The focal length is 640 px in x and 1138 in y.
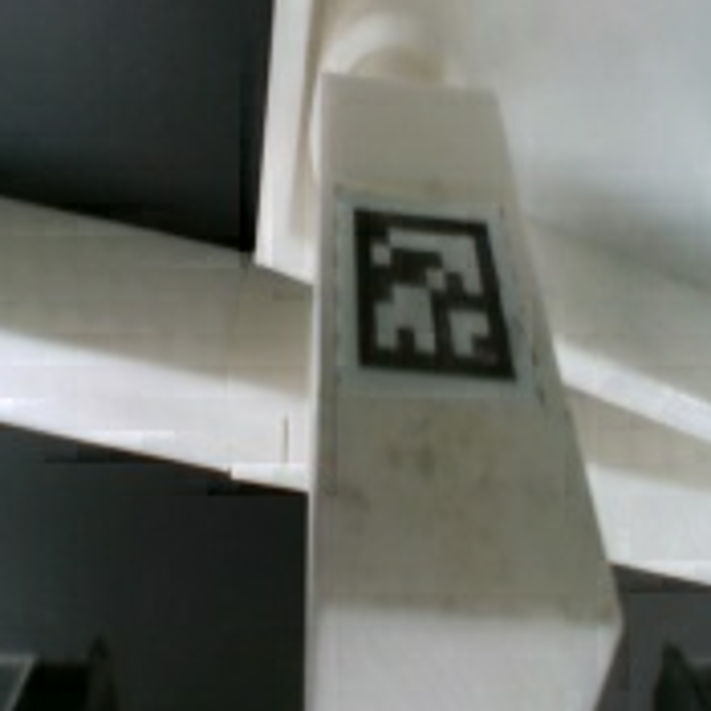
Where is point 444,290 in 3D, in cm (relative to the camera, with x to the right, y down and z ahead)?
(1.3, -0.5, 9.1)

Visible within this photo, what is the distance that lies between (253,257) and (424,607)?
0.12 m

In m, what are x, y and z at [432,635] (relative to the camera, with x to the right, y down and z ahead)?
(0.008, 0.016, 0.067)

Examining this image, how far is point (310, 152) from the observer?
0.497 ft

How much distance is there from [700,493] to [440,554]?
12.5 centimetres

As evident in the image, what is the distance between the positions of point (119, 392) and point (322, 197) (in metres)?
0.09

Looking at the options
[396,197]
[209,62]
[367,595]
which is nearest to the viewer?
[367,595]

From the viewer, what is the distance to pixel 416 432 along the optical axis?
0.253 feet

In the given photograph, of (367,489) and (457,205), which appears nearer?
(367,489)

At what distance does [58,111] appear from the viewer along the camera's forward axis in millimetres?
172

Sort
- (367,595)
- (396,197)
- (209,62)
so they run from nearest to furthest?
1. (367,595)
2. (396,197)
3. (209,62)

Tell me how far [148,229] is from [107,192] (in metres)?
0.01

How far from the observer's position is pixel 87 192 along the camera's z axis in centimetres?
18.2

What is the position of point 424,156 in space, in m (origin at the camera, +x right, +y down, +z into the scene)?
(0.011, -0.019, 0.107)

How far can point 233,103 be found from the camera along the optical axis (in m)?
0.17

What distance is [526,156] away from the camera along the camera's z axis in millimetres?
164

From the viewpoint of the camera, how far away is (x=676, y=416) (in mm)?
170

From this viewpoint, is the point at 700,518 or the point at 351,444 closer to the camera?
the point at 351,444

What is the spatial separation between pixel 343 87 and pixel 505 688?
0.07m

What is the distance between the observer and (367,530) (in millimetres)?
70

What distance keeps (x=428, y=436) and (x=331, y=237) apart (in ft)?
0.09

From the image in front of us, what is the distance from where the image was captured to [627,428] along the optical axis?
0.559 ft

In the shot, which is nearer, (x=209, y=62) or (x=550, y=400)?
(x=550, y=400)
